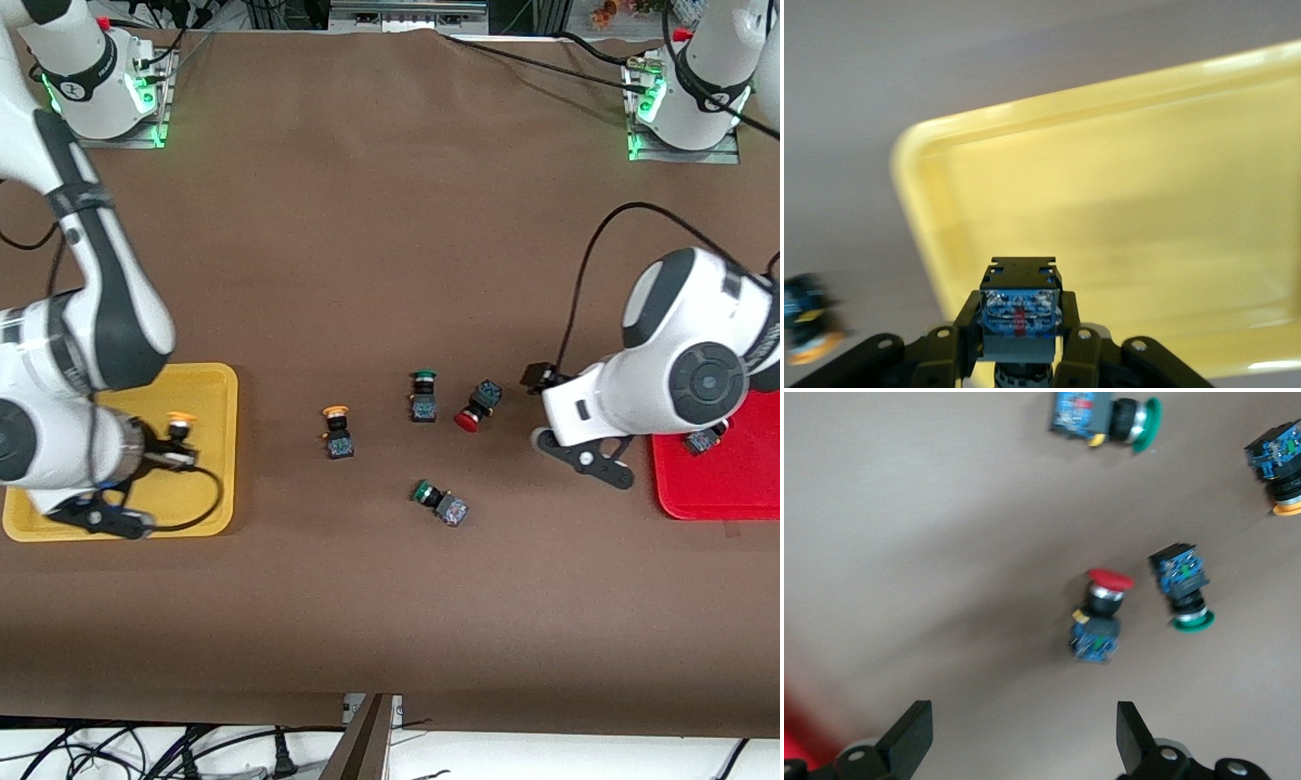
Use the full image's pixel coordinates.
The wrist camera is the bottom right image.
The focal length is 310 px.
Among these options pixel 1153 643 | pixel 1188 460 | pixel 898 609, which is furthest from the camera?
pixel 1153 643

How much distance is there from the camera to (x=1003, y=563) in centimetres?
26.3

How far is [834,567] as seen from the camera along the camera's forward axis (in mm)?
234

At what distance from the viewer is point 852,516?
0.228m

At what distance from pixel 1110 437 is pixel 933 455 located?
137mm

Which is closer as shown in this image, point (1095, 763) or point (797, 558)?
point (797, 558)

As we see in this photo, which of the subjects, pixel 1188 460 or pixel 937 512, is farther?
pixel 1188 460

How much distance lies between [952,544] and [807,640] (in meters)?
0.135

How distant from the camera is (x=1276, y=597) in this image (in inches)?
13.47

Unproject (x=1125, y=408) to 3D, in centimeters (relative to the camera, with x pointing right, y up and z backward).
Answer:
(6.1, 13.5, -23.2)

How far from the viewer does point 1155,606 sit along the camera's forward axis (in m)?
0.309

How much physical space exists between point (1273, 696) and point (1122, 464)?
34.1 centimetres

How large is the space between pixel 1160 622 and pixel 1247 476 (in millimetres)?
162

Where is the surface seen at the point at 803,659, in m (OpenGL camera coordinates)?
(-0.191, -0.056, -0.245)

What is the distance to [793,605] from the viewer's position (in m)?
0.235

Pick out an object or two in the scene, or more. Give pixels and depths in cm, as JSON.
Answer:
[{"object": "loose yellow button", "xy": [1280, 469], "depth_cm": 27.2}]

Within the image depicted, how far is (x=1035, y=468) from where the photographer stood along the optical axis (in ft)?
0.818

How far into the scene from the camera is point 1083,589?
286 mm
